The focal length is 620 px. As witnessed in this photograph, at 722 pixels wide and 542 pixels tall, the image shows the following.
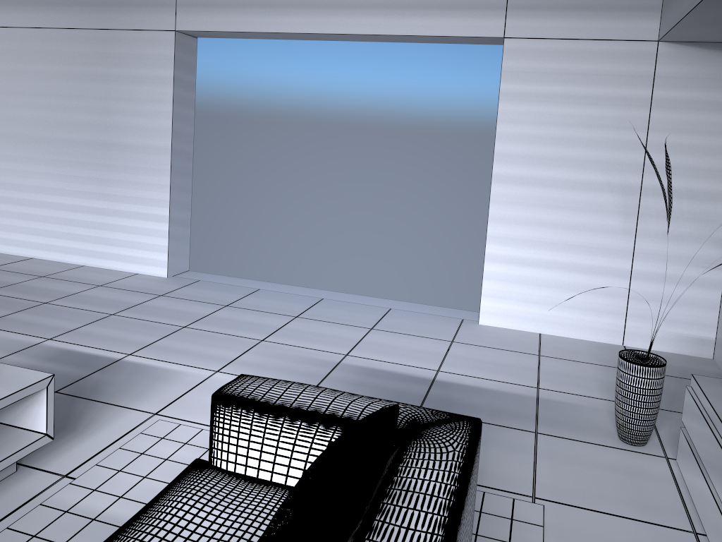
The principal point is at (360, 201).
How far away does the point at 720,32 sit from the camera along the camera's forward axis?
3.91m

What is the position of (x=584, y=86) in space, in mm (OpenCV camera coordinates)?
(1637, -843, 4543)

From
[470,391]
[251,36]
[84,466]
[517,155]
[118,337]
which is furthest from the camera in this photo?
[251,36]

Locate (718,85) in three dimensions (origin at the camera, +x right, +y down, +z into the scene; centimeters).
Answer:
(247, -81, 430)

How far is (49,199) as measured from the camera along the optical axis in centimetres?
602

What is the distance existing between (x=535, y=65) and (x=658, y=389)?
8.30ft

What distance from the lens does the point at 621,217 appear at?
4553mm

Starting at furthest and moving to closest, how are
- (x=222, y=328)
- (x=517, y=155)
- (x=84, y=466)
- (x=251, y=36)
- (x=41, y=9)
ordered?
1. (x=41, y=9)
2. (x=251, y=36)
3. (x=517, y=155)
4. (x=222, y=328)
5. (x=84, y=466)

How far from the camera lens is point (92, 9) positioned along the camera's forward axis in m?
5.69

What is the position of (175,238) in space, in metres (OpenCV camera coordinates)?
(-1.73, 0.34, 5.77)

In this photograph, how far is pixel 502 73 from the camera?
4.70 metres

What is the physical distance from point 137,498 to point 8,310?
8.95 ft

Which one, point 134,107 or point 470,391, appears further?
point 134,107

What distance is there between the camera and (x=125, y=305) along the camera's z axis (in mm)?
4805

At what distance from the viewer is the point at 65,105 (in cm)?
587

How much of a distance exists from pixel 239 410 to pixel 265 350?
2.03 metres

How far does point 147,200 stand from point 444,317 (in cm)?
288

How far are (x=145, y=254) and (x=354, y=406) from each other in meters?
4.22

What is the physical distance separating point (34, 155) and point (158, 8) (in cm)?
193

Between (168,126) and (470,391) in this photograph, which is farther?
(168,126)

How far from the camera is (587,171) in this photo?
4590 mm

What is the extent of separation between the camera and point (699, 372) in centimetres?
417

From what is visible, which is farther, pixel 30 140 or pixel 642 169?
pixel 30 140
